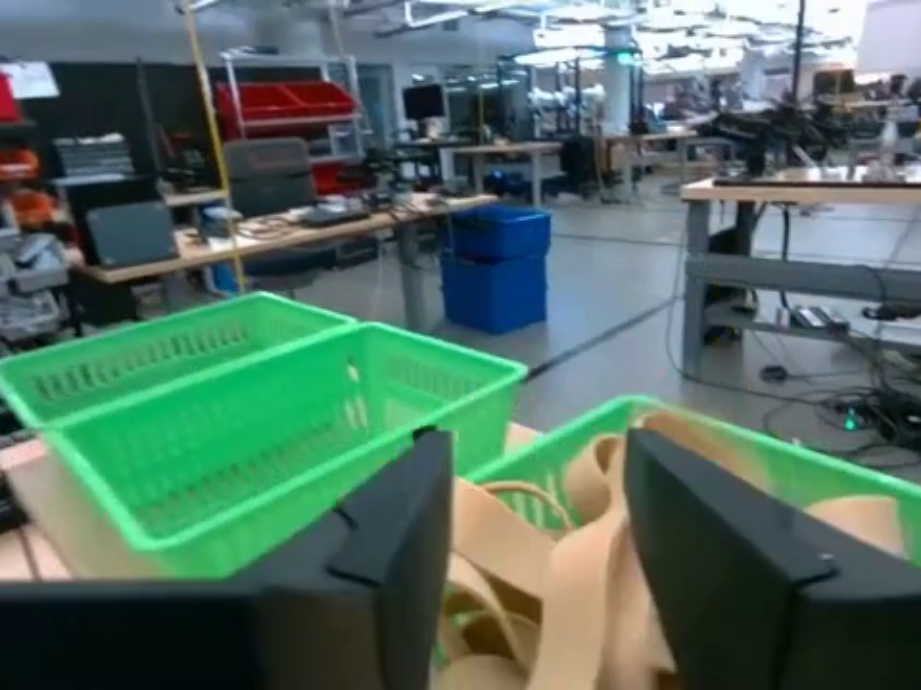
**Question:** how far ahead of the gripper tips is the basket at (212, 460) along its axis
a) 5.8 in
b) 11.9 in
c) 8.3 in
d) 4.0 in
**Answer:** a

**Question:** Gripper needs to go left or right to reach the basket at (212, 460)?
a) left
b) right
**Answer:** a

